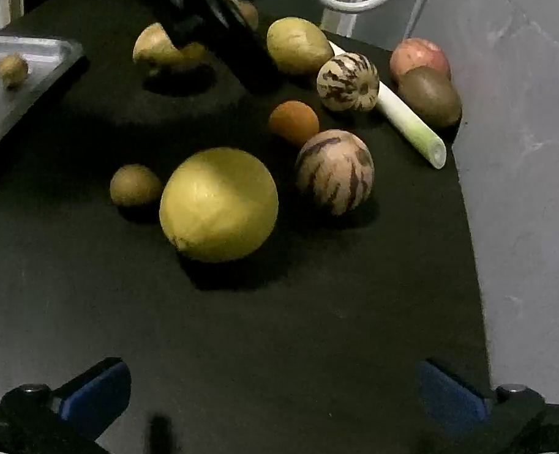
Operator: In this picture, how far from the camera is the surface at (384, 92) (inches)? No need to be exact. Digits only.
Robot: 15
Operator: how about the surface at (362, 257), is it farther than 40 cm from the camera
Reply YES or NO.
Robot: NO
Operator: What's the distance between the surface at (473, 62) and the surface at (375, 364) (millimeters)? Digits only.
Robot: 310
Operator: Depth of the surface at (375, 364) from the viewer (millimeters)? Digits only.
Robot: 214
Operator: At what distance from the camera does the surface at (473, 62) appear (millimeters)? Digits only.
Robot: 383
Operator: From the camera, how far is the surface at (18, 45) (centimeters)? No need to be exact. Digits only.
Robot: 36
